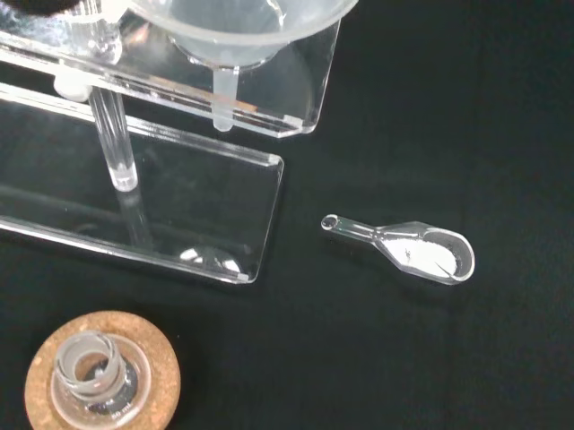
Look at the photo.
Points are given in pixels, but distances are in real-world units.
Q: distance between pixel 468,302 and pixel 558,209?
11.0 centimetres
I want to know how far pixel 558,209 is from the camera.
41.3 centimetres
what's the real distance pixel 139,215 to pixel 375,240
15.7 centimetres
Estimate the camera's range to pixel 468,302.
37.2 centimetres
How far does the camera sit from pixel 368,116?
41.7 centimetres
